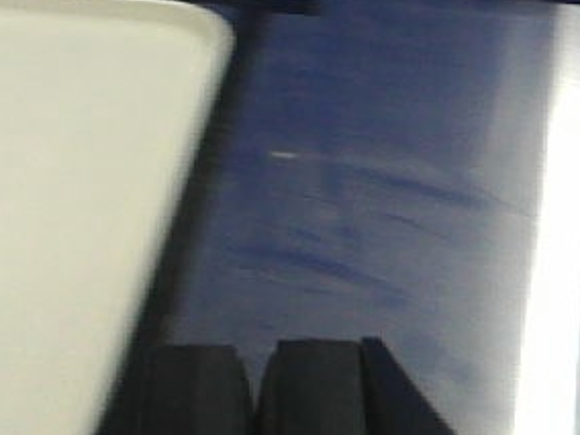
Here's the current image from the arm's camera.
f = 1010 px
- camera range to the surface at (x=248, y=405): 4.0 inches.
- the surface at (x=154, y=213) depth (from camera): 13.9 inches.
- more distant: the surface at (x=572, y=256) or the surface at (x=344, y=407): The surface at (x=572, y=256).
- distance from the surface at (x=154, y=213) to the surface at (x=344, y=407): 10.1 inches.
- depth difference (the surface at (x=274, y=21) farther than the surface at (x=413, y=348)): 5.9 inches.
